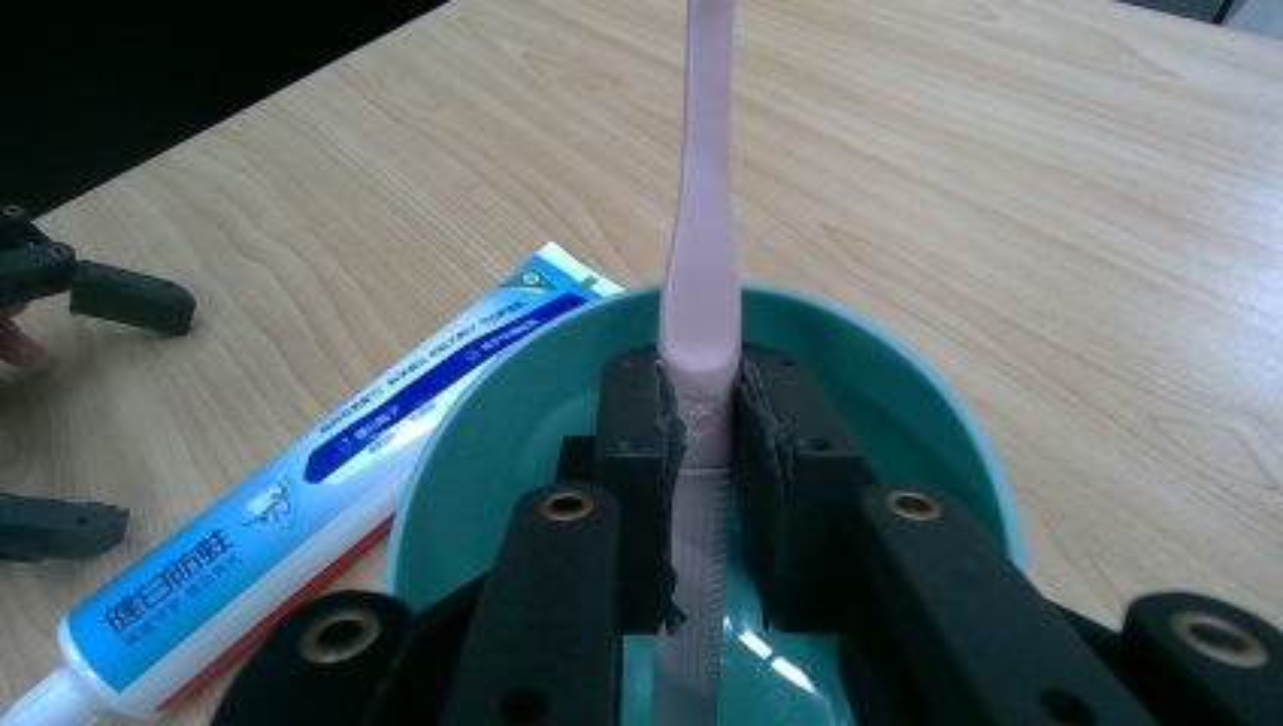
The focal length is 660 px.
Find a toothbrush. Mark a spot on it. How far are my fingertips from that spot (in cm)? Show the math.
Where the fingertips would meet: at (692, 400), depth ≈ 11.2 cm
Toothbrush: at (700, 313), depth ≈ 9.4 cm
Ahead = object depth − fingertip depth = 9.4 − 11.2 = -1.8 cm
Right of the fingertips ≈ 0.0 cm
Down from the fingertips ≈ -1.4 cm
Total distance = √(ahead² + right² + down²) = √((-1.8)² + 0.0² + (-1.4)²) = 2.3 cm
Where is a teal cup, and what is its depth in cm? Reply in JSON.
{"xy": [528, 406], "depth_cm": 12.2}
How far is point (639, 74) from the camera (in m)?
0.34
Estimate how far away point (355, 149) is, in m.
0.34
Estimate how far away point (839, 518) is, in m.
0.07
